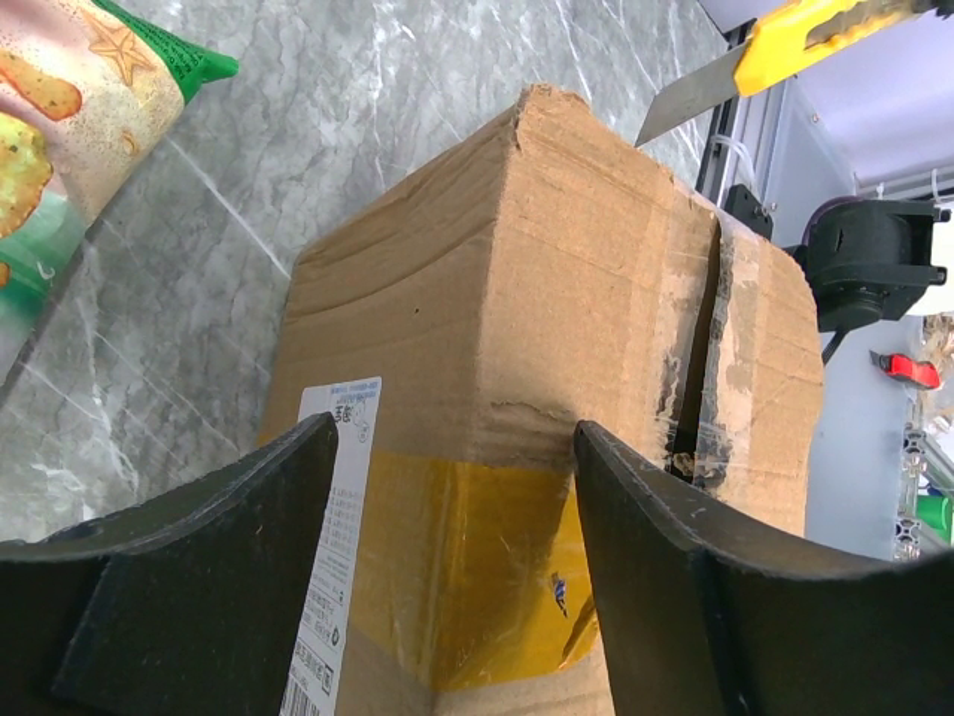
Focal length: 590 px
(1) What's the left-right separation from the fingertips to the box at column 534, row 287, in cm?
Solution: Right by 2.0 cm.
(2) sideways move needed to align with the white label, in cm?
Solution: Left by 4.3 cm.
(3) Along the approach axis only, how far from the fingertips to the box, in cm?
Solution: 2.4 cm.
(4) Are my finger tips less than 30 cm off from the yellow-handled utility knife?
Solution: Yes.
